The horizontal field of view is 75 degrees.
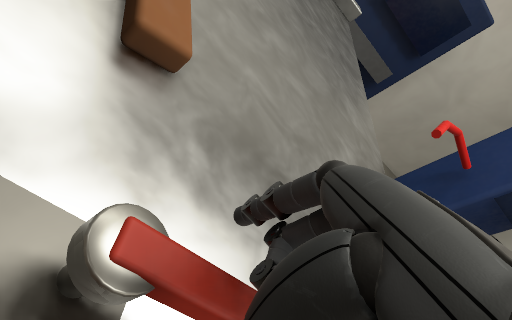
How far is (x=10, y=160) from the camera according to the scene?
15.5 cm

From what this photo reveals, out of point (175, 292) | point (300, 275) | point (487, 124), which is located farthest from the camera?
point (487, 124)

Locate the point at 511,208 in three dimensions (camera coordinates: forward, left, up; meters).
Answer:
(2.302, -1.753, -0.333)

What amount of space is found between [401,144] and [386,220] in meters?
4.160

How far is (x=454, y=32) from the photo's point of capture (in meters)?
2.646

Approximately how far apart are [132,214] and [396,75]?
10.684 feet

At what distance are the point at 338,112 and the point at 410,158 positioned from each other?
3.849m

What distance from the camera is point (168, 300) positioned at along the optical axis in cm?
13.3

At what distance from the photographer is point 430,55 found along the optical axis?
2.853 m

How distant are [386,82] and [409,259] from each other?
129.83 inches

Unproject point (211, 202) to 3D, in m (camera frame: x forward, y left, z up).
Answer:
(0.241, 0.032, -0.031)

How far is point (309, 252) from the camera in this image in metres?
0.081

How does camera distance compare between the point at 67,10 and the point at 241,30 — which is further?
the point at 241,30

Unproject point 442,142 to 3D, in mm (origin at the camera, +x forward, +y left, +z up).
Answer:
(3811, -2118, 199)

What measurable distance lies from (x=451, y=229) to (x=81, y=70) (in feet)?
0.708

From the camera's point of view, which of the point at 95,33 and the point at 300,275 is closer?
the point at 300,275

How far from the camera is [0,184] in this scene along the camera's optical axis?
0.484 ft

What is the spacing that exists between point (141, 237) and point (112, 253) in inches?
0.49

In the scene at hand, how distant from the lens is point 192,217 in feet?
0.727

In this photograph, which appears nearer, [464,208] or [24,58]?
[24,58]

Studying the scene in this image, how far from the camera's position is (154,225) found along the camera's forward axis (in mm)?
136

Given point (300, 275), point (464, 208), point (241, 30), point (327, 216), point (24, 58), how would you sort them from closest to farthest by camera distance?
point (300, 275), point (327, 216), point (24, 58), point (241, 30), point (464, 208)

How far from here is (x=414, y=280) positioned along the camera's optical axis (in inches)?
2.50
